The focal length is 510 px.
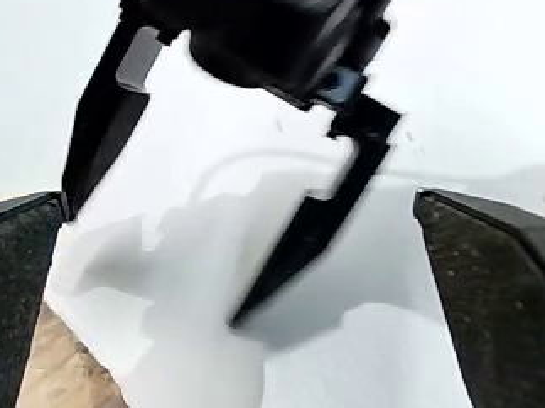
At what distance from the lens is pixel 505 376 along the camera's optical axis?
7.4cm

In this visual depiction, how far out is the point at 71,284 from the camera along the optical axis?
197mm

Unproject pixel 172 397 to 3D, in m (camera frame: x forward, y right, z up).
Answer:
(0.172, -0.033, -0.064)

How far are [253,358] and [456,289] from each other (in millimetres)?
114

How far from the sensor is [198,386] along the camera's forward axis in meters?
0.18

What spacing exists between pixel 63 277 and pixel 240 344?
7.5cm

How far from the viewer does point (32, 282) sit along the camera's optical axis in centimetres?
8.4

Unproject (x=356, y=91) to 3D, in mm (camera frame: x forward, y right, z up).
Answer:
(176, 29, 39)

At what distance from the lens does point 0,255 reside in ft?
0.24

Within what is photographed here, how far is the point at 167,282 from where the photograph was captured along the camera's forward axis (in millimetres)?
204

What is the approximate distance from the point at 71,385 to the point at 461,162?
0.22 meters

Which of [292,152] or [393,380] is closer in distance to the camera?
[393,380]

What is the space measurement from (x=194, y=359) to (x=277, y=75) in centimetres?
10.9

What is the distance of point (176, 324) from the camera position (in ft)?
0.63

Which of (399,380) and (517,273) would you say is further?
(399,380)

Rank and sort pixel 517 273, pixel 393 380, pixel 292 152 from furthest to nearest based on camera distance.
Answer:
pixel 292 152
pixel 393 380
pixel 517 273

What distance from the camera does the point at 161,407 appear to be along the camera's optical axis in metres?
0.17

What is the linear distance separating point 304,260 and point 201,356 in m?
0.05

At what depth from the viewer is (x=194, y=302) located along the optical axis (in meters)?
0.20

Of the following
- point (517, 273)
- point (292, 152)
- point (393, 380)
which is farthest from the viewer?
point (292, 152)

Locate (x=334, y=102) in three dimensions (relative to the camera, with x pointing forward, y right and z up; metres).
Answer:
(0.174, 0.021, 0.035)

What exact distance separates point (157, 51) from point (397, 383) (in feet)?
0.48

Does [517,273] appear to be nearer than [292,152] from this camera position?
Yes
